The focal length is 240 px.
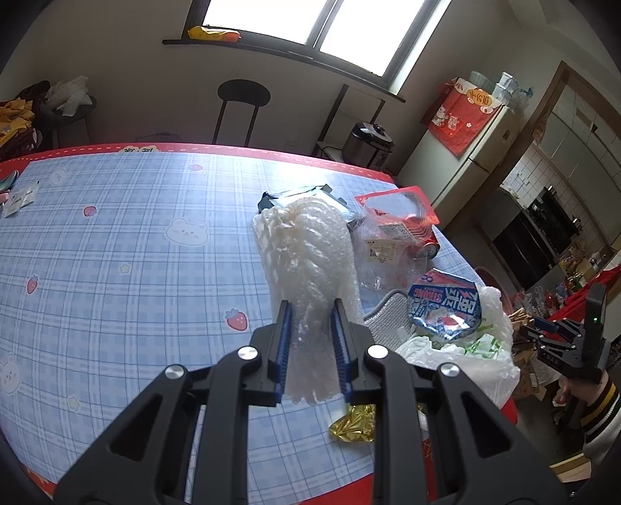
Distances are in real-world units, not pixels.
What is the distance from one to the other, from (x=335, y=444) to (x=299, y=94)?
1455 millimetres

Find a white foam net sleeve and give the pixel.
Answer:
[307, 249]

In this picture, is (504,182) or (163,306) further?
(504,182)

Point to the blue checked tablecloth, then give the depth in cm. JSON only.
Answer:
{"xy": [136, 253], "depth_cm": 26.0}

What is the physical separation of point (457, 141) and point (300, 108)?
43.45 inches

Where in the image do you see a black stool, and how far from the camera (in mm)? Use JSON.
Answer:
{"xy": [244, 92], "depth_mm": 869}

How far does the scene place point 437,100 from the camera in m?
1.359

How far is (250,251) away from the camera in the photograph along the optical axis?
0.336 meters

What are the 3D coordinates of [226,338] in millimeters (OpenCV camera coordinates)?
(-95, 101, 246)

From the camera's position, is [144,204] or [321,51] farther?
[321,51]

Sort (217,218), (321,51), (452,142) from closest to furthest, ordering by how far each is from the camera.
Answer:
(217,218), (321,51), (452,142)

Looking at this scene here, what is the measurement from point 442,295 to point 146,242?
424 millimetres

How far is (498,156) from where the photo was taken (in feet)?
4.386

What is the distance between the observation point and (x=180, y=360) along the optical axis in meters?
0.208

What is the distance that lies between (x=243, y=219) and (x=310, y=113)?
1213 millimetres

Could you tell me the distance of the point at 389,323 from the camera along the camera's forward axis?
315 millimetres

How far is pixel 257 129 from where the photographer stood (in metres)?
1.244

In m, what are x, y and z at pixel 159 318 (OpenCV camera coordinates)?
(-0.173, 0.079, 0.226)

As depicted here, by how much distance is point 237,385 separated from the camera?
0.062 m

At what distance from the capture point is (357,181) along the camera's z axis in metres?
0.597
